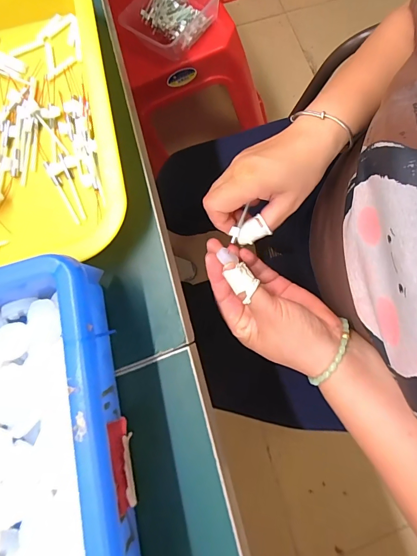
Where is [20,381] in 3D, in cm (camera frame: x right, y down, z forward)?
(-10.9, 5.4, 25.6)

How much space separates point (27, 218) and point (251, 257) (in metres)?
0.186

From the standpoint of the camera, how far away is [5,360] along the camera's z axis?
0.835ft

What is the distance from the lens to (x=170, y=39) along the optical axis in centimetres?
51.5

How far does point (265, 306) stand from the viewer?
302mm

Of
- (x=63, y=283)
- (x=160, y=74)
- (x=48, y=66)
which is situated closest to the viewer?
(x=63, y=283)

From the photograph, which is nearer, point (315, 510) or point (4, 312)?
point (4, 312)

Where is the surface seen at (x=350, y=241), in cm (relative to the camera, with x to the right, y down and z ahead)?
(13.0, -3.3, 29.0)

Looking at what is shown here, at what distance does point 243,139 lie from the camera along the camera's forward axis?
0.502 meters

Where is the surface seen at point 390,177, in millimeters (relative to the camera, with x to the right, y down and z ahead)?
(132, -71, 214)

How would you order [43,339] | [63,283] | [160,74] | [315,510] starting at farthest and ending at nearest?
[315,510]
[160,74]
[43,339]
[63,283]

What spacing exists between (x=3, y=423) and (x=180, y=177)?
394 mm

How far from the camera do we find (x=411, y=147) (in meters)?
0.197

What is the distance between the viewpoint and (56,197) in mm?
277

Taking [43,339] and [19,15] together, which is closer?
[43,339]

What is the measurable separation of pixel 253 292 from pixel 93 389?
139 mm

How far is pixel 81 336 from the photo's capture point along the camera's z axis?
20.8 cm

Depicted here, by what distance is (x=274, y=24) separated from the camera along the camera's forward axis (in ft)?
3.055

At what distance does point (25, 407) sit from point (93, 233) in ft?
0.351

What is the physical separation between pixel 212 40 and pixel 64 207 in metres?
0.474

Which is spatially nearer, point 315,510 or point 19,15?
point 19,15

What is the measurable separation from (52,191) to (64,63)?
0.119 m

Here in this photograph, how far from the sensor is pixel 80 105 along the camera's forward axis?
10.72 inches
